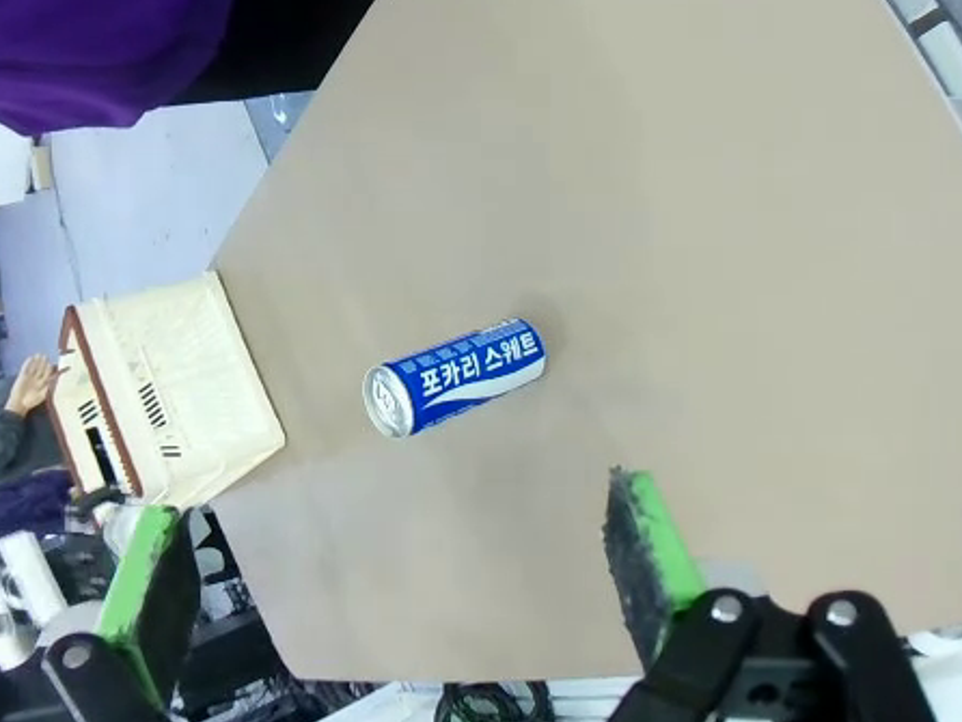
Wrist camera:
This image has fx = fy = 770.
Prompt: 6.3 centimeters wide hole, the blue can pass or not
Response: yep

Prompt: Estimate the real-world distance between the basket seen at (165, 389) and the blue can seen at (456, 378). Measure in cm.
Response: 50.9 centimeters

Prompt: Length of the blue can, in cm?
Response: 13.9 centimeters

Prompt: For this photo, is the blue can or the basket closer to the camera?
Response: the blue can

